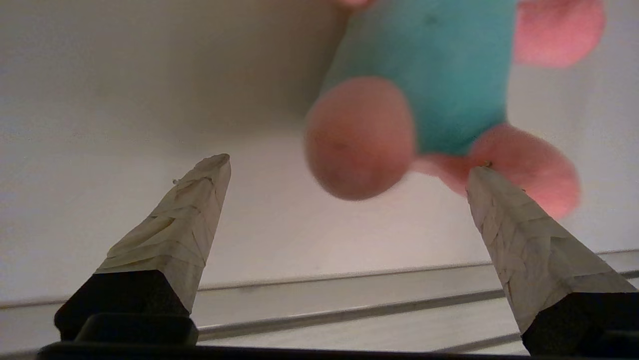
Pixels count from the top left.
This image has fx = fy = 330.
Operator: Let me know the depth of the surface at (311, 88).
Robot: Maybe 8.6 in.
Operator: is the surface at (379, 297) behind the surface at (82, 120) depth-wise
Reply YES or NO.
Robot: YES.
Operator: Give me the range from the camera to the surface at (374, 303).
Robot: Roughly 10.2 in from the viewpoint.
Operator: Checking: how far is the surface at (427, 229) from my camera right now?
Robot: Approximately 10.5 in.
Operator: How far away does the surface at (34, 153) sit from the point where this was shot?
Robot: Maybe 6.6 in.
